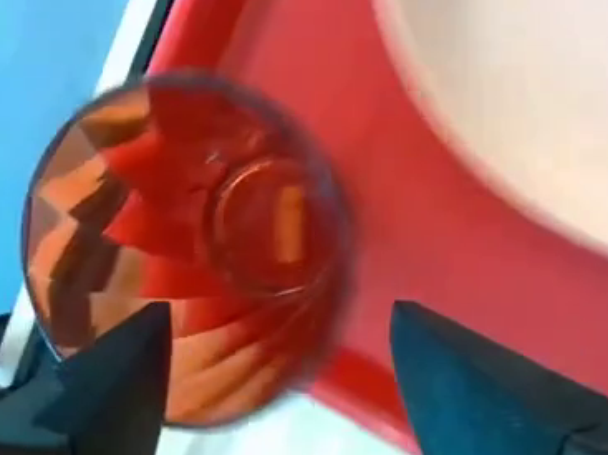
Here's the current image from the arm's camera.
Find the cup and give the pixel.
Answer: 186,239
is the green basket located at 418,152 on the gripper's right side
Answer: not in view
